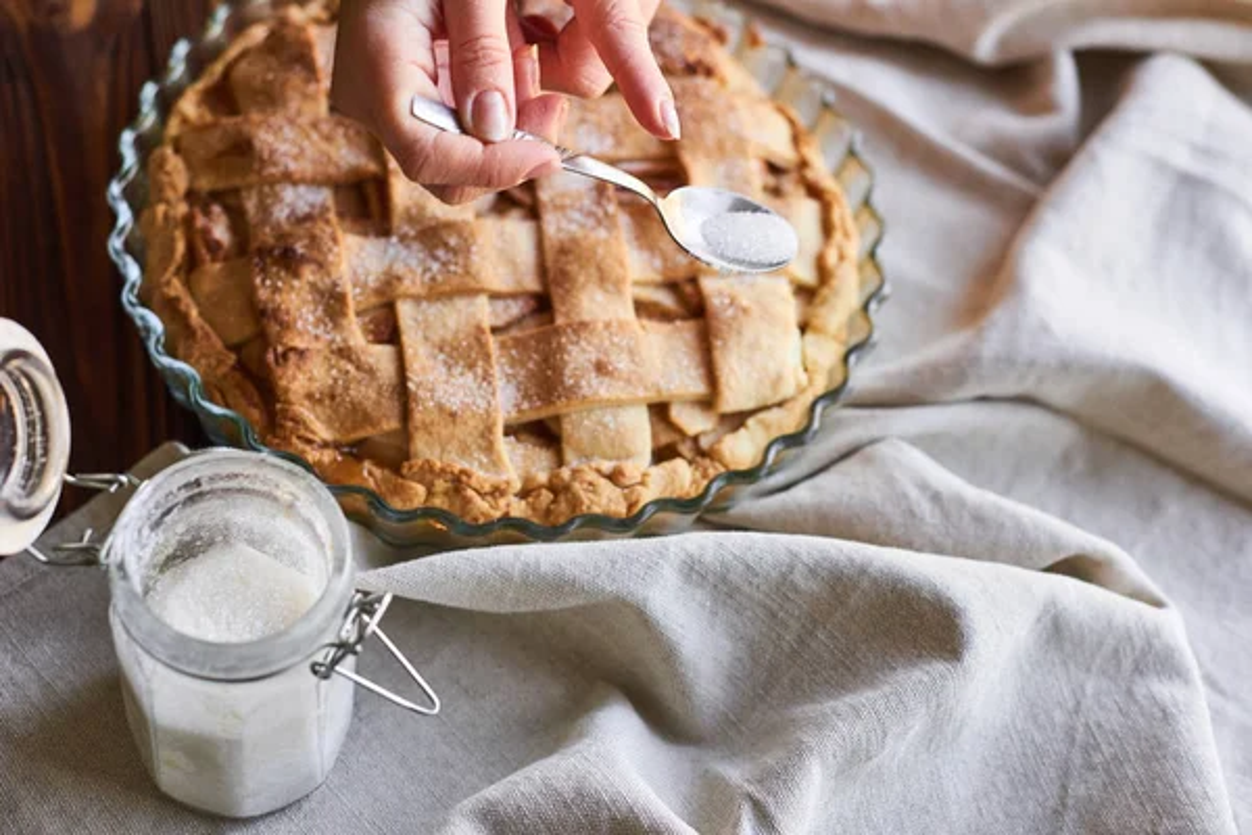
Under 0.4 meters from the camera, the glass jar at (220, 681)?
no

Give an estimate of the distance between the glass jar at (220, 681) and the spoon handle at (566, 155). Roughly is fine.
0.23 meters

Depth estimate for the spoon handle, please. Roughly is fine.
0.74 meters

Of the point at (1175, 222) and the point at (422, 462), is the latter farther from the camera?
no

